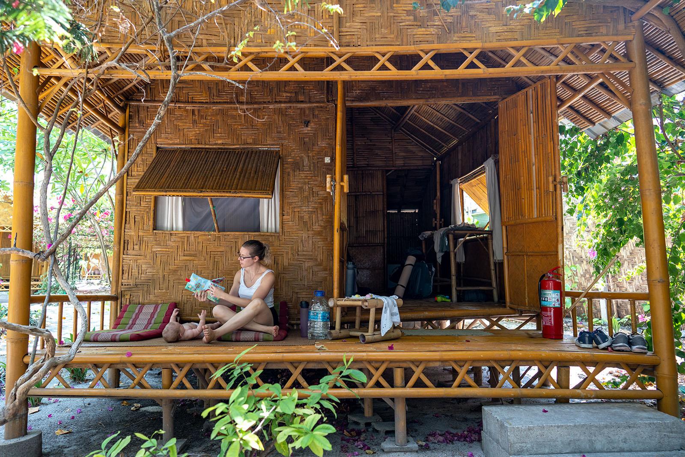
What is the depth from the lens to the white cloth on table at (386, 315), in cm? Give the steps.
Opposite edges: (373, 294), (382, 335)
Actual span across the view: about 41.6 cm
Span in pixels = sqrt((382 - 373)^2 + (335 - 294)^2) = 42 px
Focal length: about 430 px
Distance = focal length * actual span / span in pixels = 430 * 41.6 / 42 = 425.9 cm
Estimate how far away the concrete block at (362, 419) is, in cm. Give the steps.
Opposite edges: (348, 419), (382, 419)
Actual span across the view: about 32.3 cm
Span in pixels = 382 - 348 = 34 px
Distance = focal length * actual span / span in pixels = 430 * 32.3 / 34 = 408.5 cm
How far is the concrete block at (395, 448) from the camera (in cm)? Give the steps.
Opposite edges: (380, 445), (417, 445)
Actual span across the view: about 30.2 cm
Span in pixels = 417 - 380 = 37 px
Distance = focal length * actual span / span in pixels = 430 * 30.2 / 37 = 351.0 cm
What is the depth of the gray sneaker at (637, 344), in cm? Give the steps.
Opposite edges: (636, 332), (636, 353)
Actual span across the view: about 17.6 cm
Span in pixels = 353 - 332 = 21 px
Distance = focal length * actual span / span in pixels = 430 * 17.6 / 21 = 360.4 cm
